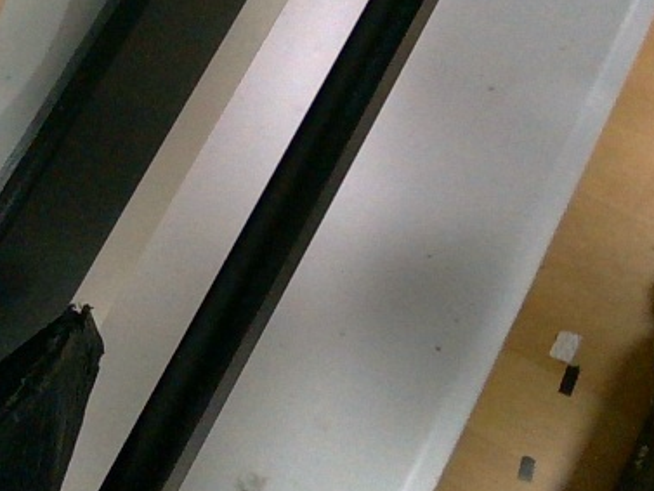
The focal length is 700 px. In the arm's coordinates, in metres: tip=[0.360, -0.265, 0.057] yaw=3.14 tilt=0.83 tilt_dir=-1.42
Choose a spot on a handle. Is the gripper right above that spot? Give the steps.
Handle: pixel (304, 196)
Where the gripper would land: (390, 357)
Offset right in the picture ≈ -0.008 m
Offset up in the picture ≈ 0.017 m
Picture right, in the arm's axes = (cos(yaw), sin(yaw)) = (cos(3.14), sin(3.14)) = (-1.000, 0.002)
Picture up, in the arm's axes = (-sin(yaw), cos(yaw)) = (-0.002, -1.000)
Move = offset right × picture right + offset up × picture up = -0.008 × (-1.000, 0.002) + 0.017 × (-0.002, -1.000) = (0.008, -0.017) m
New position = tip + move = (0.360, -0.265) + (0.008, -0.017) = (0.368, -0.282) m
Distance to move = √(0.008² + (-0.017)²) = 0.019 m
Lined up (within 0.02 m)? 0.019 < 0.02, so yes
